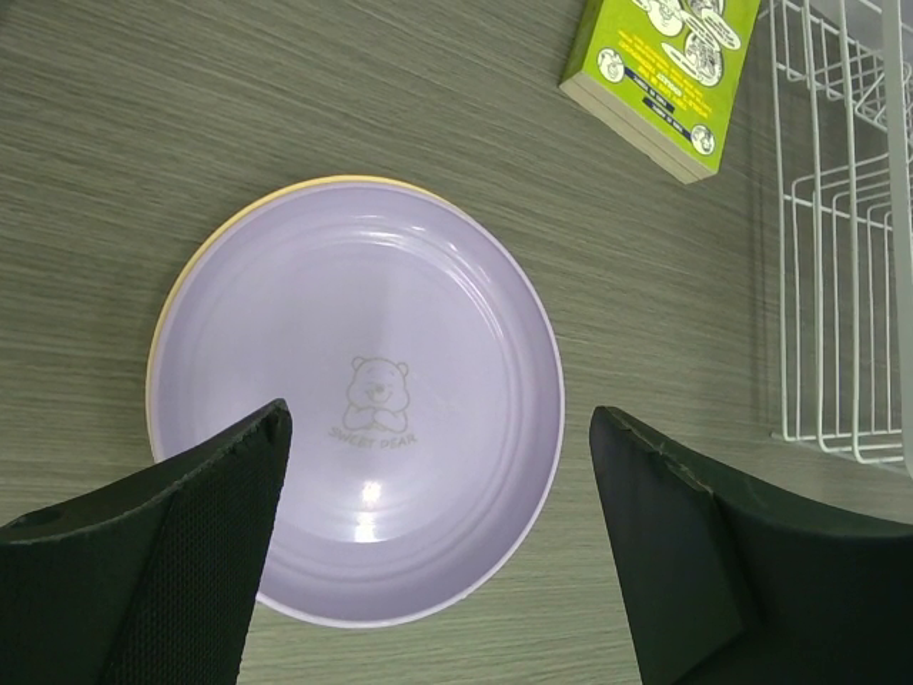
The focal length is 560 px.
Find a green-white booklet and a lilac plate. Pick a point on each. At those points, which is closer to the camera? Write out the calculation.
Green-white booklet: at (654, 64), depth ≈ 37.8 cm
Lilac plate: at (353, 298), depth ≈ 27.2 cm
Comparison: 27.2 < 37.8
Answer: lilac plate
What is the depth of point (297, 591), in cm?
23.7
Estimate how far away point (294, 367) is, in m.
0.263
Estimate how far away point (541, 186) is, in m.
0.356
